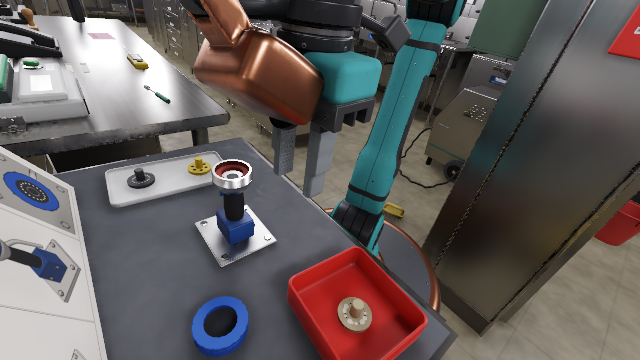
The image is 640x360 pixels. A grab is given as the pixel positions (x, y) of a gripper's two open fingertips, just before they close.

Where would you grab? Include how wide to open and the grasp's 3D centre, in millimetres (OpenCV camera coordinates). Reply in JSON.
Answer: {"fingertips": [[205, 195], [256, 179]], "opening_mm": 74, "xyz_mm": [-121, 10, 378]}

